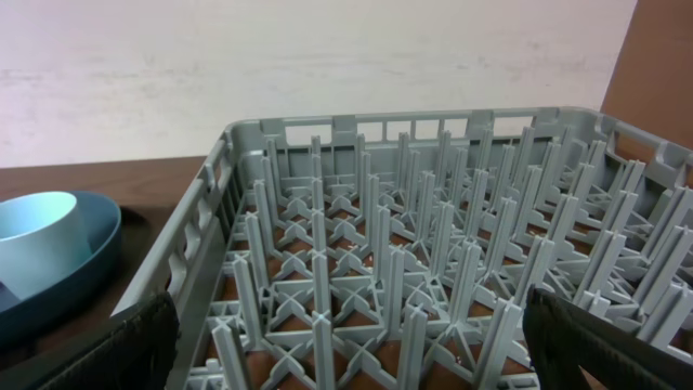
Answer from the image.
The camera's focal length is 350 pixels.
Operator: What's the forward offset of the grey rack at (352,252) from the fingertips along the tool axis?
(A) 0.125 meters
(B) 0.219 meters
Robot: (B)
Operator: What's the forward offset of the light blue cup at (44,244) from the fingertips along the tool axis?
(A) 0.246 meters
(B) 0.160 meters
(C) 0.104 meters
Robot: (B)
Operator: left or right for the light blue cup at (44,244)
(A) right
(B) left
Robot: (B)
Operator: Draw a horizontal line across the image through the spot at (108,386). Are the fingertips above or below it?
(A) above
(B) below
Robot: (A)
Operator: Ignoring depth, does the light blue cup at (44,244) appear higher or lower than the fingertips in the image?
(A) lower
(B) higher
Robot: (B)
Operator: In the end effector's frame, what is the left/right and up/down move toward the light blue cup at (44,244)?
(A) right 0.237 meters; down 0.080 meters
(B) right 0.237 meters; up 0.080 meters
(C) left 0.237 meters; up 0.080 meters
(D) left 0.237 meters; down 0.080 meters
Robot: (D)
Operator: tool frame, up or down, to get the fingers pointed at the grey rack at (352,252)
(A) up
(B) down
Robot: (B)
